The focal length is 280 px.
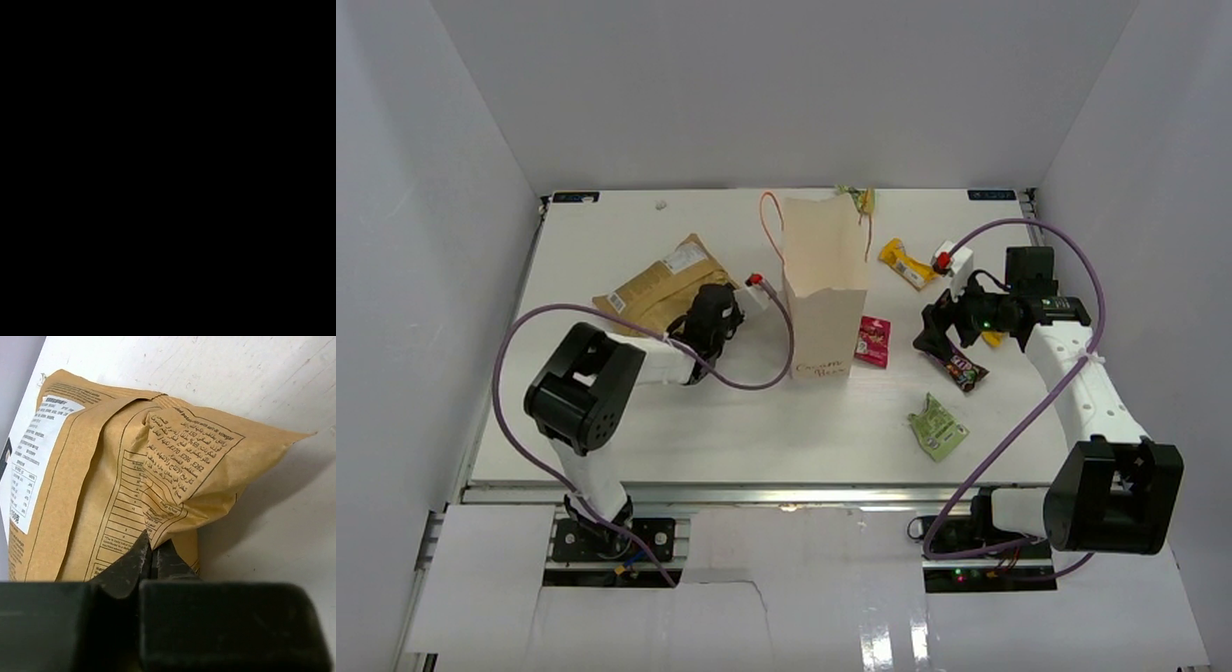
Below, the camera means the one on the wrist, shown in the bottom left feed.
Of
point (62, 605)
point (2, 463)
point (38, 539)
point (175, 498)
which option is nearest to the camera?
point (62, 605)

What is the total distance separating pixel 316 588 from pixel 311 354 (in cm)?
11.7

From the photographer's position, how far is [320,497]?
0.439 feet

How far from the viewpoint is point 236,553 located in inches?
6.55

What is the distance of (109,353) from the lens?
0.264 m

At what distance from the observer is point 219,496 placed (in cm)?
12.0

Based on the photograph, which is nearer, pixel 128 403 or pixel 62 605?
pixel 62 605

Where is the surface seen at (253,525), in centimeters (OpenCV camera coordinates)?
(4.9, 1.3, 15.8)

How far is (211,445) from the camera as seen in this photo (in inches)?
4.66

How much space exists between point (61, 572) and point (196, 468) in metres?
0.103

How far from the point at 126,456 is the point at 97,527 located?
4.3 cm

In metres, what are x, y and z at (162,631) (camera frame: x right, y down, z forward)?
(-0.001, 0.014, 0.030)

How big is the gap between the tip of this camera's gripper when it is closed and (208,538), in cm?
4.6

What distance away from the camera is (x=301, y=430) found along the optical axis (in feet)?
0.461

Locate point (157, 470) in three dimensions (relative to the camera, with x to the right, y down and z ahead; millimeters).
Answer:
(-5, -15, 125)

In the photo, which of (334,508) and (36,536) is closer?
(334,508)

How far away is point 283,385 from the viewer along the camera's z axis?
0.484 feet

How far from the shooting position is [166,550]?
0.111 metres

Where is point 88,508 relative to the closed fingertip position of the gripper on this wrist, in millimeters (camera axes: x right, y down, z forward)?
(-38, -16, 4)

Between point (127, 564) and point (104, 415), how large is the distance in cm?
9.5

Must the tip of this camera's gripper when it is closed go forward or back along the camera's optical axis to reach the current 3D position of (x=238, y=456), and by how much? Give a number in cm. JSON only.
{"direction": "back", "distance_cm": 3.8}

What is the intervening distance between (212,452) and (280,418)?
0.191 ft

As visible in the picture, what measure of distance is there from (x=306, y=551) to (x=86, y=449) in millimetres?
127

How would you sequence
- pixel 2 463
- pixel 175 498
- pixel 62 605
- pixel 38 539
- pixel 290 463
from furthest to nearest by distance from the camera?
pixel 2 463, pixel 38 539, pixel 290 463, pixel 175 498, pixel 62 605

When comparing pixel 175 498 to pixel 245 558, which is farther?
pixel 245 558

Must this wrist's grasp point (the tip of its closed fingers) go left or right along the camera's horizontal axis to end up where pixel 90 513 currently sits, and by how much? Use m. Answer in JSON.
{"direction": "left", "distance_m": 0.037}

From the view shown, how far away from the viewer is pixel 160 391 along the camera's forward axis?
0.215 m
